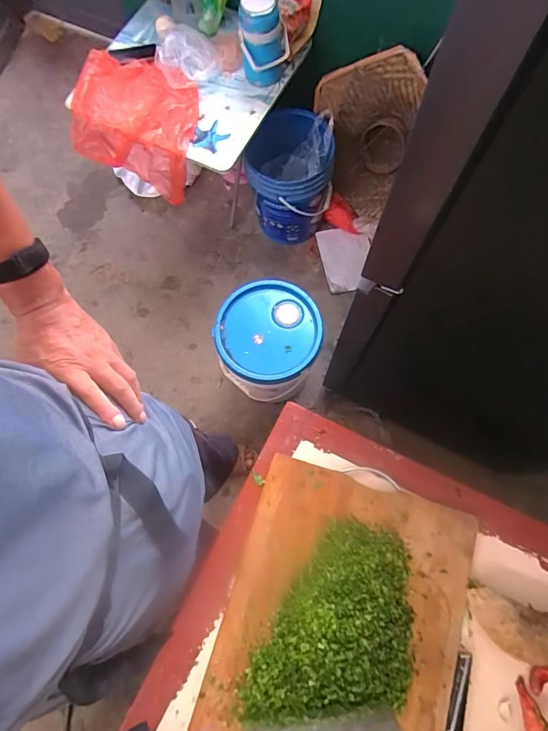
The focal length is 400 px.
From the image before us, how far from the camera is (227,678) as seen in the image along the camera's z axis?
61.6cm

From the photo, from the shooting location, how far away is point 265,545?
67.7cm

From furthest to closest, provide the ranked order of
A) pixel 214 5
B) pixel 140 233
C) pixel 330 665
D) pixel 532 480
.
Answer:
pixel 140 233 → pixel 214 5 → pixel 532 480 → pixel 330 665

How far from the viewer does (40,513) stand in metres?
0.279

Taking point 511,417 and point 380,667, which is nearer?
point 380,667

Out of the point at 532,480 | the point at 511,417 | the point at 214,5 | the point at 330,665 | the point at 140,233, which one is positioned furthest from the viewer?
the point at 140,233

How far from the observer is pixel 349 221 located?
171.8 cm

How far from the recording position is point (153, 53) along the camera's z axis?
1369 millimetres

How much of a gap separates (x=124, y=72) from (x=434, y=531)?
1647 mm

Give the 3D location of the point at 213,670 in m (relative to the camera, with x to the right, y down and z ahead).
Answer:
(-0.096, 0.485, 0.626)

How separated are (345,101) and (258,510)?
5.019 ft

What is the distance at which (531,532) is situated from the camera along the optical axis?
68.5cm

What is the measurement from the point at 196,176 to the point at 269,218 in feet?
1.580

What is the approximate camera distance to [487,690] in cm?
60.5

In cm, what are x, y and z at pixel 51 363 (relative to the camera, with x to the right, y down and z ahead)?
(-24.7, -0.2, 44.5)

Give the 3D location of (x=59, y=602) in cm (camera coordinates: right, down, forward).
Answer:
(-15.6, 17.3, 28.9)

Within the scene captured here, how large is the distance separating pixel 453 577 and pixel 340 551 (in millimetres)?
191

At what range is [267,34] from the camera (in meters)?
1.278

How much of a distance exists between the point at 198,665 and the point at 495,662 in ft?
1.562

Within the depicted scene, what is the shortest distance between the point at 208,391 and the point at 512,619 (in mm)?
1147

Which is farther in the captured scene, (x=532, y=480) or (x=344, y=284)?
(x=344, y=284)

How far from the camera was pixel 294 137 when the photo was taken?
61.52 inches
